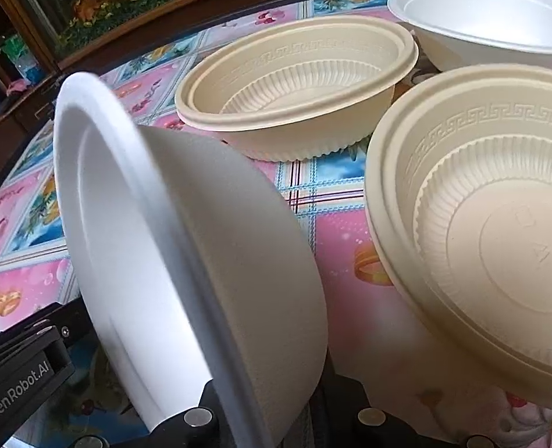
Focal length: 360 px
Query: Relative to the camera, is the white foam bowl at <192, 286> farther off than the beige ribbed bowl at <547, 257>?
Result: No.
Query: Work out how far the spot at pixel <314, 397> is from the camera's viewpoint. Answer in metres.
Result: 0.08 meters.
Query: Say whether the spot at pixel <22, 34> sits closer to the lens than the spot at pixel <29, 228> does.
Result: No.
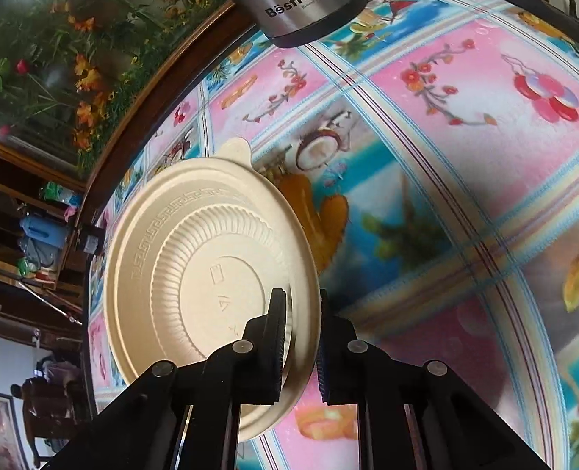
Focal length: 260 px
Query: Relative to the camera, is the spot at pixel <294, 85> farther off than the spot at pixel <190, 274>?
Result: Yes.
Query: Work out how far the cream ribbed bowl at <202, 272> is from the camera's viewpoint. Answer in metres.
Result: 0.16 meters.
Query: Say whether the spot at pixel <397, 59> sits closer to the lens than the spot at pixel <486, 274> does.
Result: No.
